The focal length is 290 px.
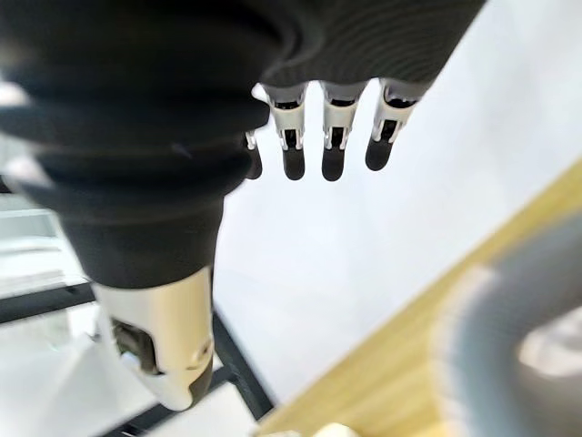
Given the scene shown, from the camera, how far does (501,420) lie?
142mm

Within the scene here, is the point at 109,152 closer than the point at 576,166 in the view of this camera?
Yes

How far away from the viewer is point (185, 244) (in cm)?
6.2

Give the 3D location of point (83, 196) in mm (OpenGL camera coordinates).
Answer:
(-34, 6, -50)

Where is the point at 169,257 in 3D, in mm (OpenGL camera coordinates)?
(-23, -5, -62)

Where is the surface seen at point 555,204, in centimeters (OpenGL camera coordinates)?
(13.9, 1.4, -14.2)

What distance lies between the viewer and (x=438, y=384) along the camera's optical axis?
0.178 meters

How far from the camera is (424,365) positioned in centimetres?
18.4

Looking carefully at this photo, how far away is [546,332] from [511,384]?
0.032m

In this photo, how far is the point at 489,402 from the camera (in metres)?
0.148

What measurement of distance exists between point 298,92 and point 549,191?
0.138 meters

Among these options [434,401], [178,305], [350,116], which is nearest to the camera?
[178,305]

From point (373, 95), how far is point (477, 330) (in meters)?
0.201

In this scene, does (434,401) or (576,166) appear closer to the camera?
(576,166)

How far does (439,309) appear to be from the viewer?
0.176 meters

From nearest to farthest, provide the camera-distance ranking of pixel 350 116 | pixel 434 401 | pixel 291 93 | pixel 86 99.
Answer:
pixel 86 99 < pixel 291 93 < pixel 350 116 < pixel 434 401

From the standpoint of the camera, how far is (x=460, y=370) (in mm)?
162

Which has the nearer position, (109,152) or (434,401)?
(109,152)

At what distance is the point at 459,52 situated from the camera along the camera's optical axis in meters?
0.208

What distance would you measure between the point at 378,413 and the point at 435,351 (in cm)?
6.6

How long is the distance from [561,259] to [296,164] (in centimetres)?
14.1

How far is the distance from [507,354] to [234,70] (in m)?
0.189

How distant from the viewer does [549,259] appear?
142 millimetres
